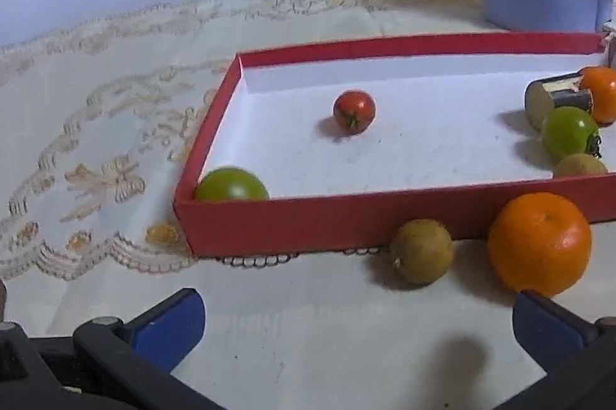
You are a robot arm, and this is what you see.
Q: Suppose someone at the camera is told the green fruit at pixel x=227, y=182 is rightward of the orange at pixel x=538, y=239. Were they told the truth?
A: No.
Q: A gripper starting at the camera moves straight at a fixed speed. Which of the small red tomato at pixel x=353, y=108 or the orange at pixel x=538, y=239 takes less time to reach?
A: The orange.
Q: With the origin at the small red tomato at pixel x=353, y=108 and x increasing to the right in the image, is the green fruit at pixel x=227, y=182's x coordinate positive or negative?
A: Negative.
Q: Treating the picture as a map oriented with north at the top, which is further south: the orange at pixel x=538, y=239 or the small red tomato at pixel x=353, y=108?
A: The orange.
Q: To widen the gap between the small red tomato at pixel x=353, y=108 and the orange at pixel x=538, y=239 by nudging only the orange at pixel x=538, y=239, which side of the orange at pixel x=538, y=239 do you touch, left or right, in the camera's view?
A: Left.
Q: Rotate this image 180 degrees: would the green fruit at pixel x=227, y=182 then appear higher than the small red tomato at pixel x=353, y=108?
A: Yes.
